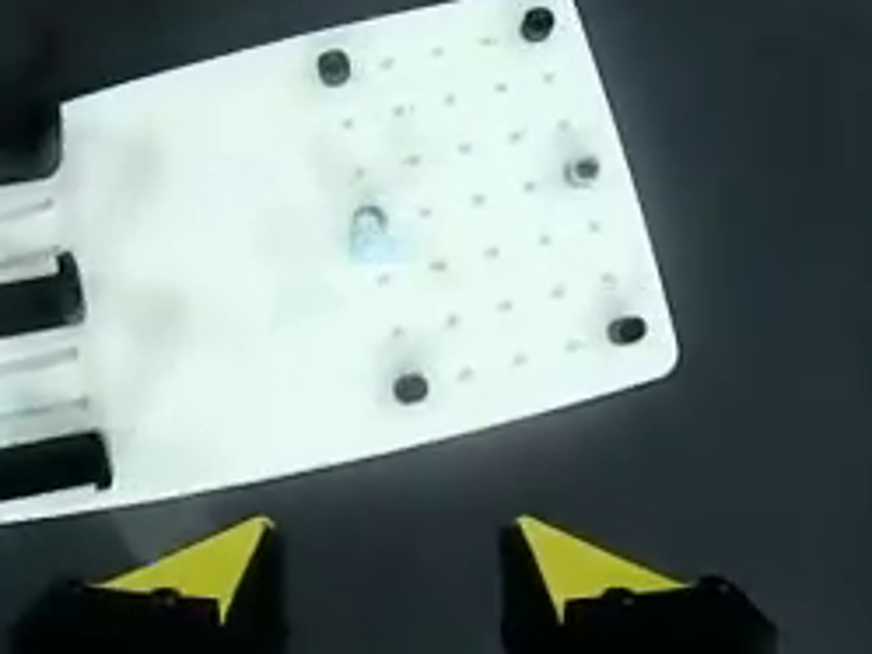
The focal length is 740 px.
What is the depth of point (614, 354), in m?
0.26
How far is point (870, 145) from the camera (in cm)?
28.3
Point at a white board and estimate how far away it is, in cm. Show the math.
Location: (299, 243)
Edges: (220, 60), (322, 468)
Span in pixels = sqrt((322 - 220)^2 + (468 - 60)^2) = 421 px
True span ≈ 15.8 cm
Depth = focal length * true span / span in pixels = 740 * 15.8 / 421 = 27.8 cm
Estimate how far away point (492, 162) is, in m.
0.27
